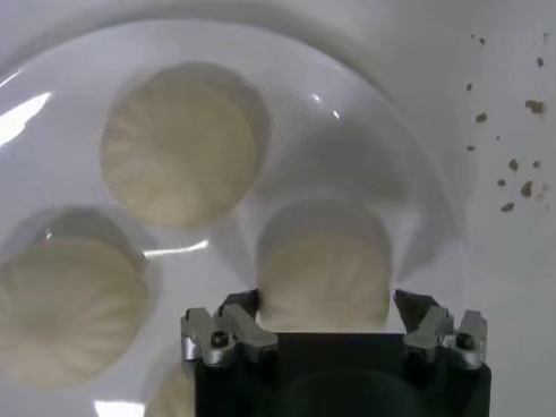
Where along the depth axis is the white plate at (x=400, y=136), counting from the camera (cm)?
The distance from the camera to the white plate at (x=400, y=136) is 22.1 cm.
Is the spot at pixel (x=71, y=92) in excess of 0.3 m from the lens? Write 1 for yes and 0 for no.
0
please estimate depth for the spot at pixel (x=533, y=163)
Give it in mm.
Along the camera's viewing axis, the spot at pixel (x=533, y=163) is 236 mm out.
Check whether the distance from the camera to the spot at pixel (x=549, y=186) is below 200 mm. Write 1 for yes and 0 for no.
0
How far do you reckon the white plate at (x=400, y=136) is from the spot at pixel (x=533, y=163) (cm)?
The distance of the white plate at (x=400, y=136) from the spot at pixel (x=533, y=163) is about 9.9 cm.
